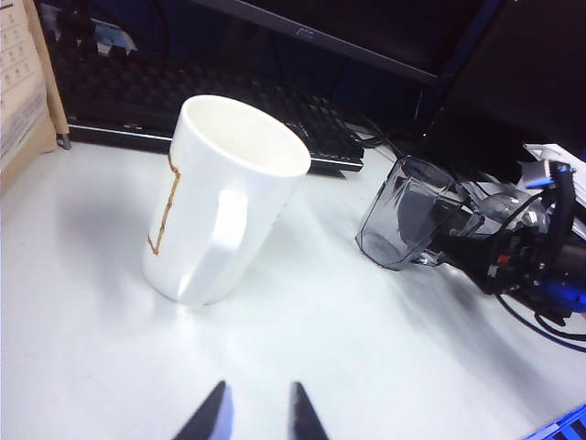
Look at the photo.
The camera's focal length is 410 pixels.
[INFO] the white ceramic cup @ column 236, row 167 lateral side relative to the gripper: left
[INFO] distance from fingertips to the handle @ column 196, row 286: 156 mm
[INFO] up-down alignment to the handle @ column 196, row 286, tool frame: 72 mm down
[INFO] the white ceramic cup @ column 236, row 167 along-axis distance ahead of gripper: 141 mm
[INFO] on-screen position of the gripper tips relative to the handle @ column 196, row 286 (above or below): below
